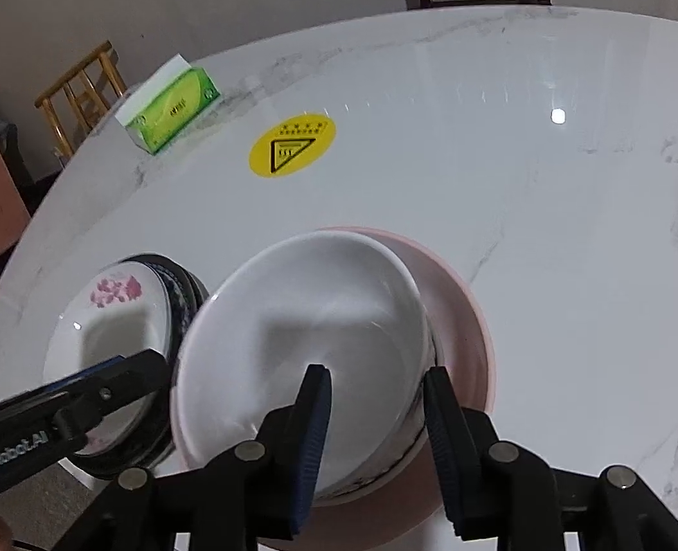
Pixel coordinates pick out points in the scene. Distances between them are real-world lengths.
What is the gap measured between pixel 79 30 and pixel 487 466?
187.6 cm

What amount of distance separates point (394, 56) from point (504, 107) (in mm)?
183

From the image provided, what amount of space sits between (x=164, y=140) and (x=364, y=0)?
84.8 cm

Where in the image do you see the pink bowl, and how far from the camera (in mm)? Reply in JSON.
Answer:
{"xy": [466, 328], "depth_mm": 152}

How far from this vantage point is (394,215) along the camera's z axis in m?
0.301

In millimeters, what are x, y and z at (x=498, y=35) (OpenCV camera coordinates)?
(197, -308, 407)

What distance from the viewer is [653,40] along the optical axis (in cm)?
32.6

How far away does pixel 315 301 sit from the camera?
0.574ft

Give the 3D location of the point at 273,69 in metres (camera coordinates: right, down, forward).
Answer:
(-0.103, -0.304, 0.526)

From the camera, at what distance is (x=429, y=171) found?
0.313 meters

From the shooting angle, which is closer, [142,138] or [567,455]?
[567,455]

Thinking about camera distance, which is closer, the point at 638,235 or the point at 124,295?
the point at 638,235

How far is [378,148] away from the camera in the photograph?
0.349m

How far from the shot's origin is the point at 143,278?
0.311 m

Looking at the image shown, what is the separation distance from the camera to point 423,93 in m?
0.377

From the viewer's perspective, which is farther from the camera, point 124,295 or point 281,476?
point 124,295

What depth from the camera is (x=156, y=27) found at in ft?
3.732

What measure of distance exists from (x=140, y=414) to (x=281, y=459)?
0.204 metres
